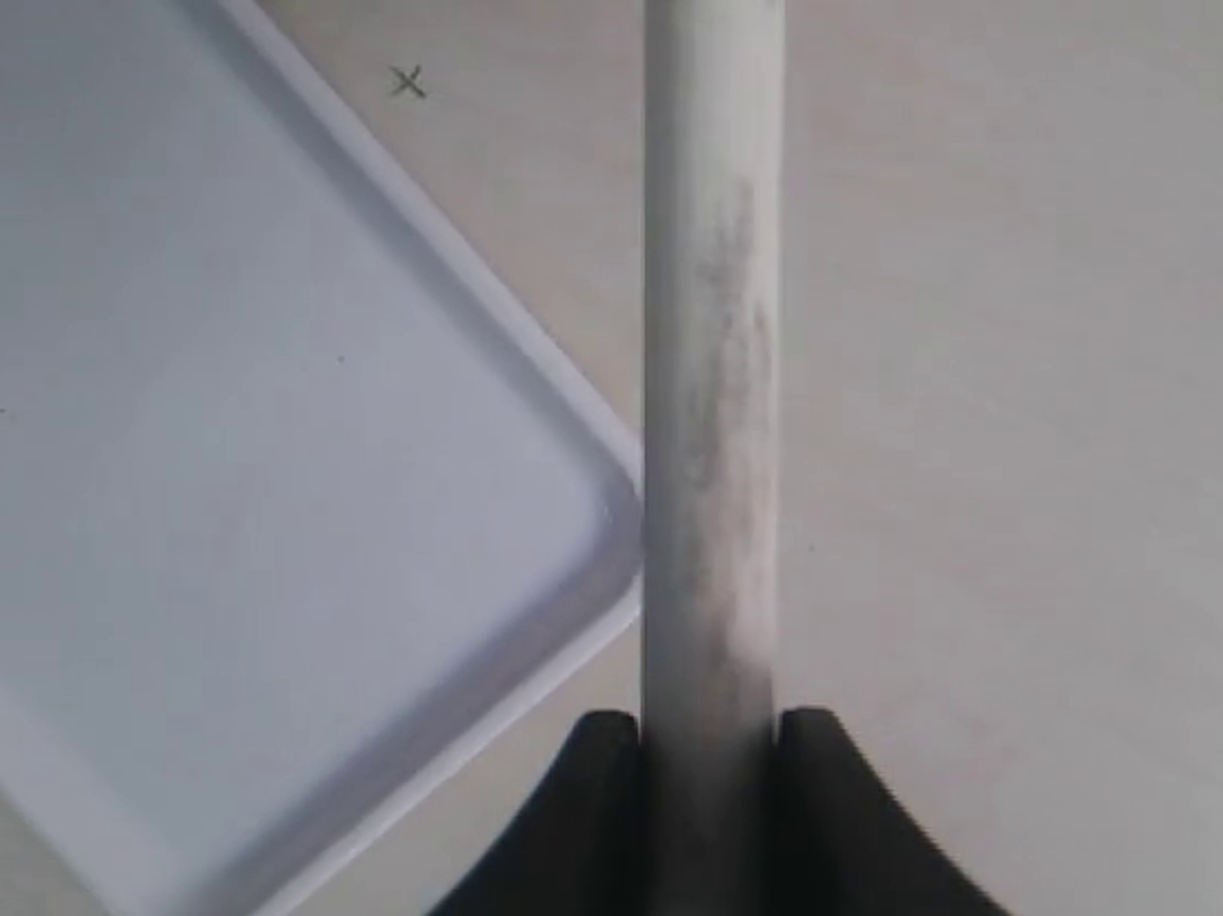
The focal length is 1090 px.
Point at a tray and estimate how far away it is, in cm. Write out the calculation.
Location: (592, 559)
Opposite edges: (314, 72), (314, 883)
Size in pixels = 883 - 72 = 811 px
Real size ≈ 19.9 cm
Depth = focal length · real size / size in pixels = 1090 · 19.9 / 811 = 26.7 cm
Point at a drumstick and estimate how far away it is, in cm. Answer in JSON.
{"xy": [712, 445], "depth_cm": 10.3}
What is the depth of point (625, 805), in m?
0.096
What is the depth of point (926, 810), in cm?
26.7
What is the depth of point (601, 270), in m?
0.254
